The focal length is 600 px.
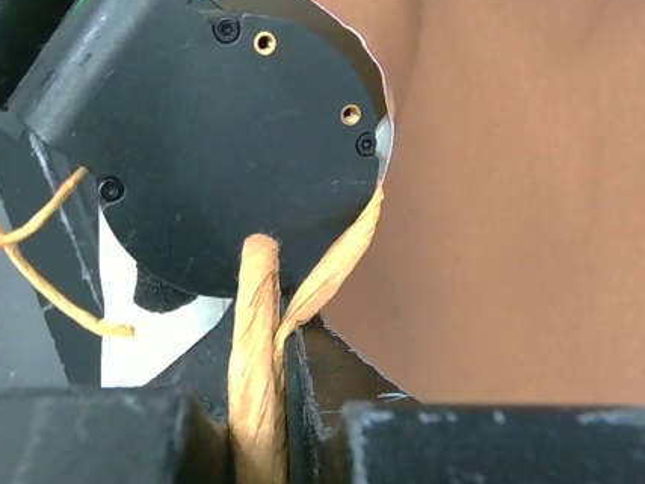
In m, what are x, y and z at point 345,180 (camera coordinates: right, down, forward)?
(0.004, -0.013, 0.122)

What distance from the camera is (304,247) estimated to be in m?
0.12

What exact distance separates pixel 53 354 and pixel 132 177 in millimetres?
410

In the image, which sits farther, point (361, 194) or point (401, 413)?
point (361, 194)

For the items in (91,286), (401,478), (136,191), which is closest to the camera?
(401,478)

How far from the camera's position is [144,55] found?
0.332 ft

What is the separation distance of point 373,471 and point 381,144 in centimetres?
9.8

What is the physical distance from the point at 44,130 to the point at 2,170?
42.9 centimetres

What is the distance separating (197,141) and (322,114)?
0.082 feet

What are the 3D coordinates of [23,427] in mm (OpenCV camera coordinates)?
(-17, 10, 32)

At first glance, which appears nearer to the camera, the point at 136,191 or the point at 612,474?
the point at 612,474

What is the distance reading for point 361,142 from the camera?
0.12 metres

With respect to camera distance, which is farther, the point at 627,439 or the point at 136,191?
the point at 136,191

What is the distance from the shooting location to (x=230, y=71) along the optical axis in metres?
0.11

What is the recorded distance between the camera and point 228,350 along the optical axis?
0.313 ft

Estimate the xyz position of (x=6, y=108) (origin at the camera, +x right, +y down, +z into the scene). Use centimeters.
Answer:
(-6.0, -2.6, 10.8)

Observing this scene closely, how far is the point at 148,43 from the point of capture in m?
0.10

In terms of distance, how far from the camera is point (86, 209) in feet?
1.51

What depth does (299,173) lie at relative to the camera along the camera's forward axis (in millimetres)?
119

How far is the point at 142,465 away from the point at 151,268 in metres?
0.09

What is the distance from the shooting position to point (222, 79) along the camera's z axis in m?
0.11

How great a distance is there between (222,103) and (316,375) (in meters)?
0.05

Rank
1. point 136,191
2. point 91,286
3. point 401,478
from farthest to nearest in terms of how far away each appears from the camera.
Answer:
point 91,286, point 136,191, point 401,478
